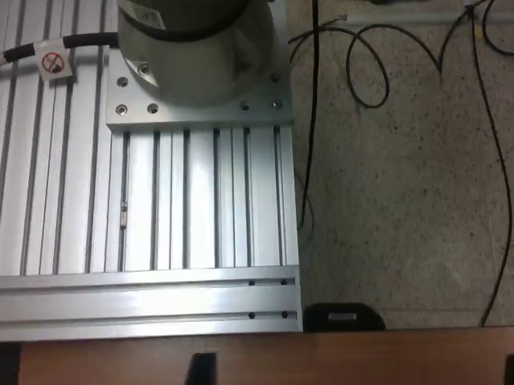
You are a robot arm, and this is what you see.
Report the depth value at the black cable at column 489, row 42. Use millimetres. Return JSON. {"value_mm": 1406}
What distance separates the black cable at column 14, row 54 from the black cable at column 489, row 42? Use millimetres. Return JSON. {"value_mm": 1312}
